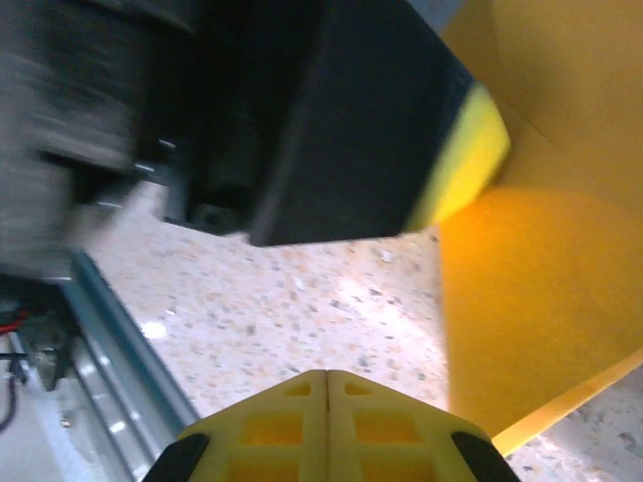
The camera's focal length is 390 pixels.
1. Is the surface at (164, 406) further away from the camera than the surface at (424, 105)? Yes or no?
yes
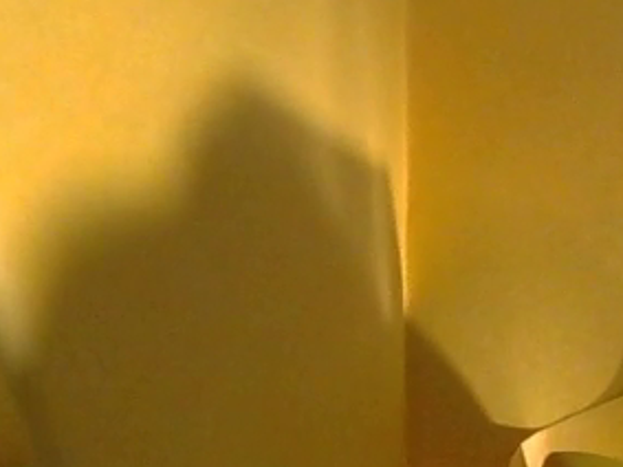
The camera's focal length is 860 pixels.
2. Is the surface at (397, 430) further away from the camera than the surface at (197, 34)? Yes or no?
yes
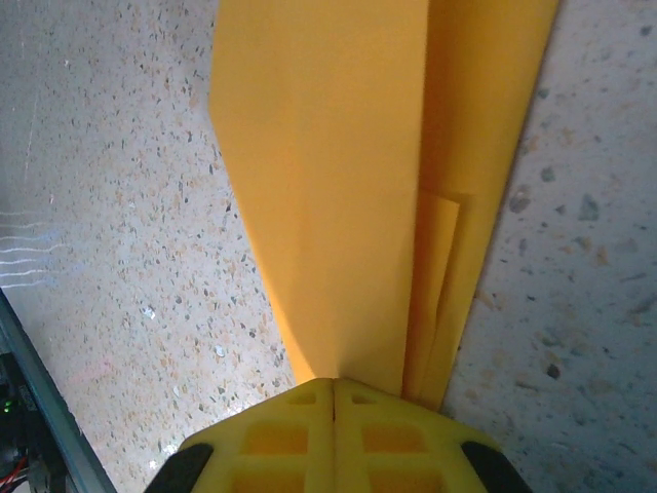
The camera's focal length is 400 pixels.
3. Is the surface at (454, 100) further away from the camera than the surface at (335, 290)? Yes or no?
no
